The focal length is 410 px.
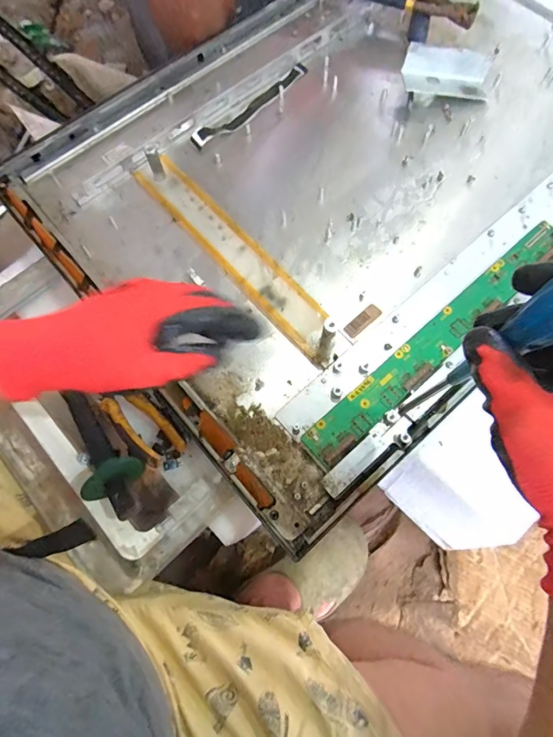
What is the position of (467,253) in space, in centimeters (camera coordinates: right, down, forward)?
(23.5, -14.1, 50.4)

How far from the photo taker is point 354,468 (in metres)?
0.411

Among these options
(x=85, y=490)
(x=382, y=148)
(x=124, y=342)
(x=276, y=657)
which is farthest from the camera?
(x=382, y=148)

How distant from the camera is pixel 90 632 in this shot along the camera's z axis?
0.285 metres

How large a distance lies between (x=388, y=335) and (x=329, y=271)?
0.352 ft

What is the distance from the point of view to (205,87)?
60.7 centimetres

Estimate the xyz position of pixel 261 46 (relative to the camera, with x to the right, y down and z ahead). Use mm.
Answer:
(-23, -488, 622)

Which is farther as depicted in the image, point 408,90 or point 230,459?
point 408,90

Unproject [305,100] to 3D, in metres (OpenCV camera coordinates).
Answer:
(0.042, -0.390, 0.598)

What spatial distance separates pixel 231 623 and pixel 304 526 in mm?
108

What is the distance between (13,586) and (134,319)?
0.672ft

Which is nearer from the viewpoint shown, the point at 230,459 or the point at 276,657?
the point at 276,657

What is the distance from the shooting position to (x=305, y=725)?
27.5 cm

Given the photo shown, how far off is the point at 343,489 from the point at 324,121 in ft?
1.649

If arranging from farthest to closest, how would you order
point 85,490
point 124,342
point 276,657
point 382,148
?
point 382,148 > point 85,490 > point 276,657 > point 124,342

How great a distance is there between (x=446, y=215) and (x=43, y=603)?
22.47 inches

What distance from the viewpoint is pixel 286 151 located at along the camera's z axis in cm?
56.2

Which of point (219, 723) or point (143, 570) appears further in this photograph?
point (143, 570)

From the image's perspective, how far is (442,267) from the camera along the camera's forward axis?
19.62 inches

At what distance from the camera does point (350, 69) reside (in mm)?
612

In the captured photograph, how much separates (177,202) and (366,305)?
0.907ft

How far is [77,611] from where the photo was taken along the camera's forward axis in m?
0.292

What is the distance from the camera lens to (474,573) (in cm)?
64.6
